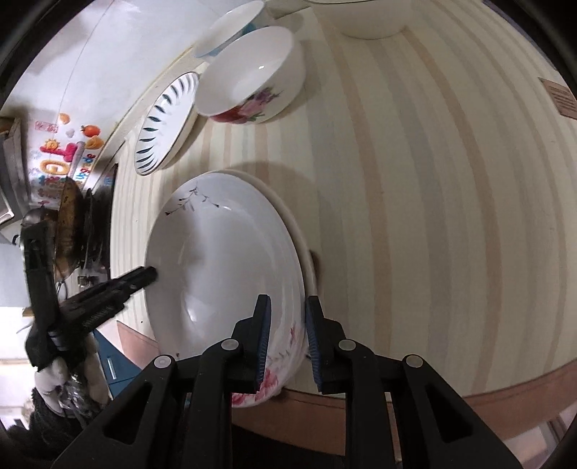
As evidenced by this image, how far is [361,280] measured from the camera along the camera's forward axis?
0.492 feet

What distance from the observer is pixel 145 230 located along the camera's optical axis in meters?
0.304

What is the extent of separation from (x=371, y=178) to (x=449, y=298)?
0.102 m

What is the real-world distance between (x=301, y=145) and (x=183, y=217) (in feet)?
0.426

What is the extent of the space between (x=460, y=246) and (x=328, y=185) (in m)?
0.108

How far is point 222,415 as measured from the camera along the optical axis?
44 mm

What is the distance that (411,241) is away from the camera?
134 mm

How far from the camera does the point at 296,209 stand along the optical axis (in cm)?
17.7

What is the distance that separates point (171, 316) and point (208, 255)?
0.085 metres

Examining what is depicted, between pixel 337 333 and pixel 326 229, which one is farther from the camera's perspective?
pixel 326 229

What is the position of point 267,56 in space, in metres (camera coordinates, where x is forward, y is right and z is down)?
(0.197, -0.023, -0.229)

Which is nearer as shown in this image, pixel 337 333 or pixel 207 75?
pixel 337 333

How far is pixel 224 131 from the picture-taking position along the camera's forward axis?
0.223 meters

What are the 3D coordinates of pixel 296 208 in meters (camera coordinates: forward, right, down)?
(0.176, 0.008, -0.030)

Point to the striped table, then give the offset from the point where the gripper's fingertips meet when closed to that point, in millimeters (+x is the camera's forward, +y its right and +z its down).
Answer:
(414, 180), offset (3, 88, -82)

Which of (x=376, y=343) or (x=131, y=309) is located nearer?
(x=376, y=343)

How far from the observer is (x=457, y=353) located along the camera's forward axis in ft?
0.362

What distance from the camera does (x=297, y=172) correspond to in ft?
0.581
